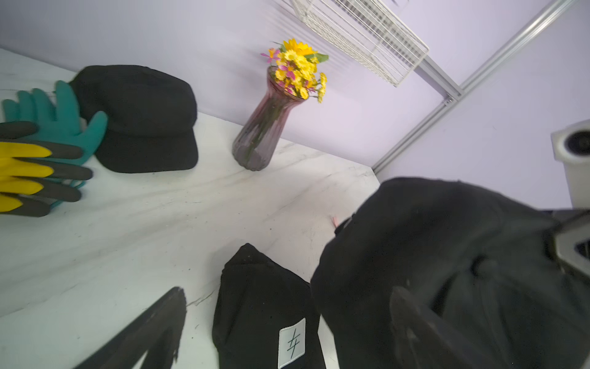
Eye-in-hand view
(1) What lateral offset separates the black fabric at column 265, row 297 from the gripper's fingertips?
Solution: 0.036 m left.
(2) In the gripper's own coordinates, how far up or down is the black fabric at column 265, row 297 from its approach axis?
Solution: 0.178 m down.
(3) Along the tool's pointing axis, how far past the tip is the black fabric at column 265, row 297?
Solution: Roughly 0.128 m.
